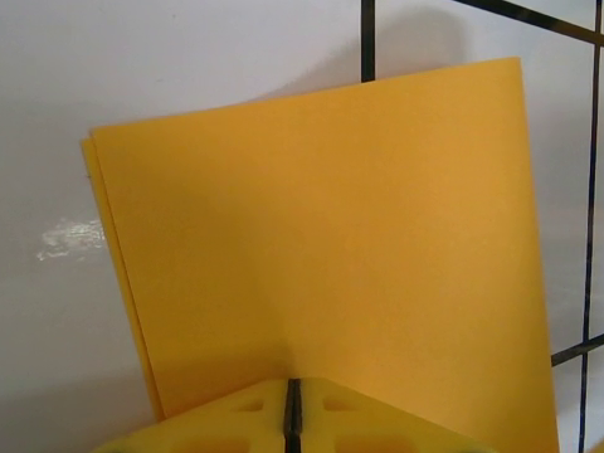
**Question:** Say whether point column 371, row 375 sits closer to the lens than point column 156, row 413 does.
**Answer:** No.

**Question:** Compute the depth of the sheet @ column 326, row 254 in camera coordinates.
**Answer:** The camera is separated from the sheet @ column 326, row 254 by 9.7 cm.

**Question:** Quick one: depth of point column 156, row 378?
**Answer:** The image puts point column 156, row 378 at a depth of 8.0 cm.

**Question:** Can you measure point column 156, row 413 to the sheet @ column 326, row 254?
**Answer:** Measured in 3D, the distance from point column 156, row 413 to the sheet @ column 326, row 254 is 4.1 cm.

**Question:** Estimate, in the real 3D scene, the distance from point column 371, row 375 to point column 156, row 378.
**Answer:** Point column 371, row 375 and point column 156, row 378 are 4.8 cm apart.

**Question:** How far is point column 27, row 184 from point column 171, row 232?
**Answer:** Between point column 27, row 184 and point column 171, row 232, the distance is 2.2 cm.

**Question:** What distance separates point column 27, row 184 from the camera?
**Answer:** The camera sees point column 27, row 184 at a depth of 6.6 cm.

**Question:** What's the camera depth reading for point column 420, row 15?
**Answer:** The camera sees point column 420, row 15 at a depth of 11.0 cm.

